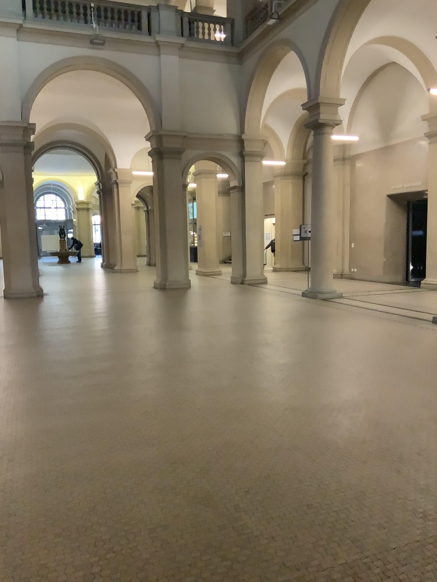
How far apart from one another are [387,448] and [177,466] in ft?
4.94

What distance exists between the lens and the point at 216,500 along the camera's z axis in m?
2.85

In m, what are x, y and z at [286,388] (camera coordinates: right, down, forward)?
(0.69, 1.04, 4.83)

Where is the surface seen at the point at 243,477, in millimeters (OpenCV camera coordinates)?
(167, 1244, 3111)

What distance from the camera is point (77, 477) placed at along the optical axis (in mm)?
3154

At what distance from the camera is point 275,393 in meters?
4.71

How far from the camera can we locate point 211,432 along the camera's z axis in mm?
3848

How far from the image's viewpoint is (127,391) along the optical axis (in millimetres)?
4809

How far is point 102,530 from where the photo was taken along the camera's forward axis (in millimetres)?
2588

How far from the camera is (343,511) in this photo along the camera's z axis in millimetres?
2705

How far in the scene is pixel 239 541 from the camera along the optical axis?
8.11ft

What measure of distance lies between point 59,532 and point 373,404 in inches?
112

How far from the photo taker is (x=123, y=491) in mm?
2971

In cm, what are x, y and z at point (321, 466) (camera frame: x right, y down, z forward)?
(69, 122, 324)
